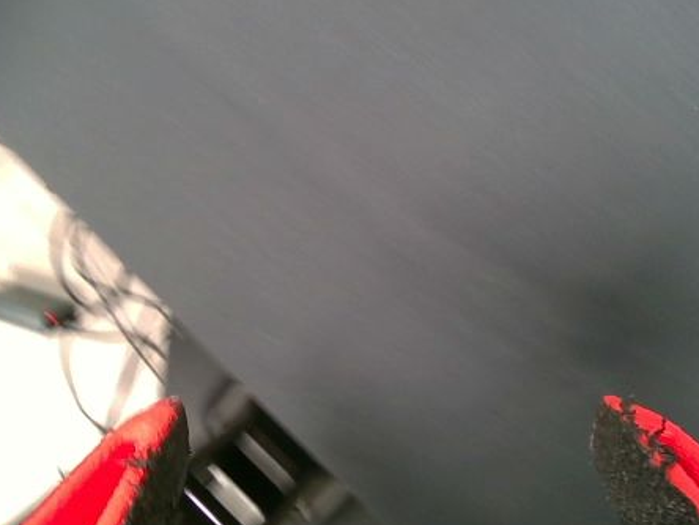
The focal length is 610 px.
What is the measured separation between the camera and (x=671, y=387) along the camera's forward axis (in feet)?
0.44

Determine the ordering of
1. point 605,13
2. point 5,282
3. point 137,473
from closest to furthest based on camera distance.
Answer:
point 137,473
point 605,13
point 5,282

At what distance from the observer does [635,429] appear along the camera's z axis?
83 mm

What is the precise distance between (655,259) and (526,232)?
27 millimetres

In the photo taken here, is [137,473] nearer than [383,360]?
Yes

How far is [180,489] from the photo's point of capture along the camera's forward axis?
88 millimetres

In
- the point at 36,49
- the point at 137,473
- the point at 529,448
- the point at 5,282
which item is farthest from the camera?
the point at 5,282

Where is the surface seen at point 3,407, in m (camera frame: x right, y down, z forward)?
(-0.800, 0.335, 1.368)

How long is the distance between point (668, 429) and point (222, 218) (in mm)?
121

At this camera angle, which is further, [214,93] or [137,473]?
[214,93]

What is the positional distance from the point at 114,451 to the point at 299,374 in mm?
93

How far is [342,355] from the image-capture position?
16.2 cm

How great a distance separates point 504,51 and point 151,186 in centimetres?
10.2

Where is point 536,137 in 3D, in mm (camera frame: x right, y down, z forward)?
(41, -27, 134)

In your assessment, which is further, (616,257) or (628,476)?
(616,257)

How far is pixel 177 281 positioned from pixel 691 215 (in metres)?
0.13

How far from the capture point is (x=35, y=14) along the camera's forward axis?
0.584ft

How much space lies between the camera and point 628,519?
87 millimetres

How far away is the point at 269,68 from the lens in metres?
0.15

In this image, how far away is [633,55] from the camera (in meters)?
0.12

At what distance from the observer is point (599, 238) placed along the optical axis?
0.438 feet

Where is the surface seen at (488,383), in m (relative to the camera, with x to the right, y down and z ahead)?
(0.034, 0.030, 0.149)

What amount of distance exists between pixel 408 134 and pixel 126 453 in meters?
0.10
